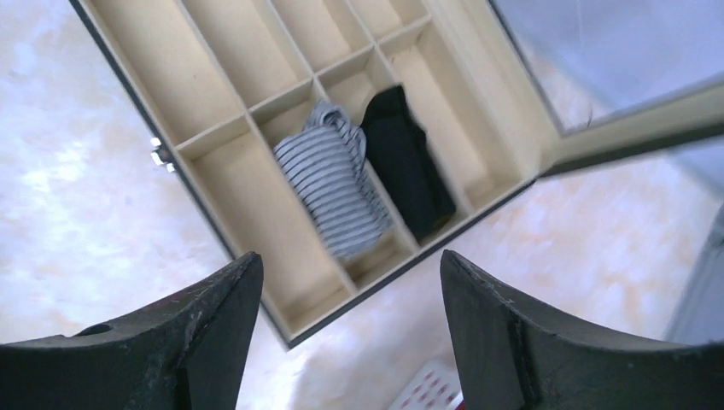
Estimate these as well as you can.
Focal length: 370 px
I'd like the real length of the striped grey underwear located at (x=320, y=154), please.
Approx. 10.7 cm.
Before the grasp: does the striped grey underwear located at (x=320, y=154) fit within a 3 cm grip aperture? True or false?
False.
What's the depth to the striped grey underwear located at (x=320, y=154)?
Approx. 26.7 cm.
